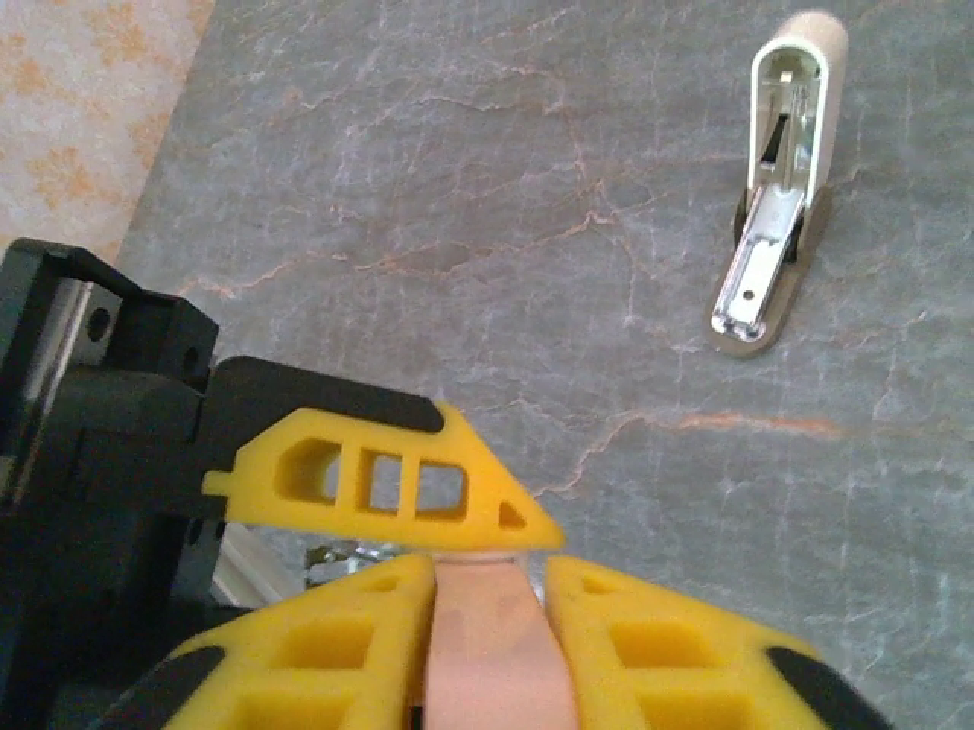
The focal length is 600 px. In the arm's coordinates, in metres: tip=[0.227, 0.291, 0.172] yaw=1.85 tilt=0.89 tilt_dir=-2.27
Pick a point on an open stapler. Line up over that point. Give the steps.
Open stapler: at (773, 227)
Going straight down, the gripper lands at: (495, 583)
Gap right in the image ≈ 0.030 m
Gap up in the image ≈ 0.107 m
Image right, in the arm's axes = (cos(yaw), sin(yaw)) = (cos(1.85), sin(1.85)) = (-0.276, 0.961)
Image up, in the arm's axes = (-sin(yaw), cos(yaw)) = (-0.961, -0.276)
Move = gap right * image right + gap up * image up = 0.030 * (-0.276, 0.961) + 0.107 * (-0.961, -0.276) = (-0.111, -0.001) m
Goal = tip + move = (0.227, 0.291) + (-0.111, -0.001) = (0.116, 0.290) m
Length of the move = sqrt((-0.111)^2 + (-0.001)^2) = 0.111 m
Lined up to begin with (within 0.02 m)? 0.111 >= 0.02, so no
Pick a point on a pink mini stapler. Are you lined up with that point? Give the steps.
Pink mini stapler: at (486, 669)
Going straight down, the gripper lands at: (495, 583)
Gap right in the image ≈ 0.016 m
Gap up in the image ≈ -0.006 m
Image right, in the arm's axes = (cos(yaw), sin(yaw)) = (cos(1.85), sin(1.85)) = (-0.276, 0.961)
Image up, in the arm's axes = (-sin(yaw), cos(yaw)) = (-0.961, -0.276)
Move = gap right * image right + gap up * image up = 0.016 * (-0.276, 0.961) + (-0.006) * (-0.961, -0.276) = (0.001, 0.017) m
Goal = tip + move = (0.227, 0.291) + (0.001, 0.017) = (0.228, 0.308) m
Length of the move = sqrt(0.001^2 + 0.017^2) = 0.017 m
Lined up (within 0.02 m)? 0.017 < 0.02, so yes
